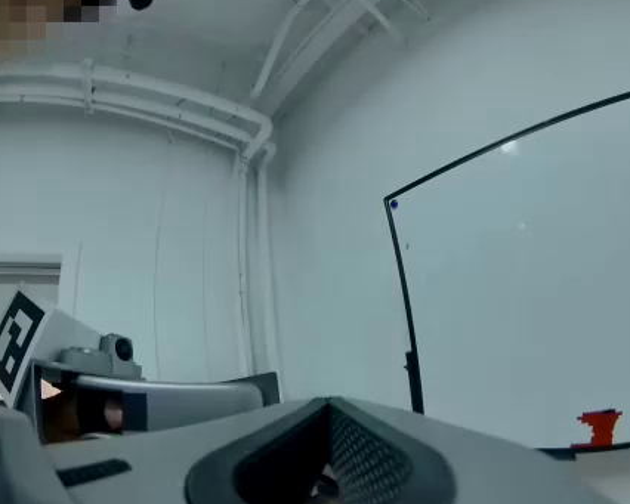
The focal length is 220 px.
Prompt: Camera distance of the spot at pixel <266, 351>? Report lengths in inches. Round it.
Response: 56 in

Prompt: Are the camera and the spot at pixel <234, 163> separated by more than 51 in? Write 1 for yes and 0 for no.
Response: 1

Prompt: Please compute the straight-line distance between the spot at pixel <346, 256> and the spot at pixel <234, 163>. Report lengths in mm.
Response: 1226 mm

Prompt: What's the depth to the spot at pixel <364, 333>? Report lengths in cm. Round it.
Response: 113 cm

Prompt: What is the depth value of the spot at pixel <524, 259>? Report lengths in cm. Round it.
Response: 44 cm

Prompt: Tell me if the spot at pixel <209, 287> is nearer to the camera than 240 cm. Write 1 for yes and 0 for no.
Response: 1

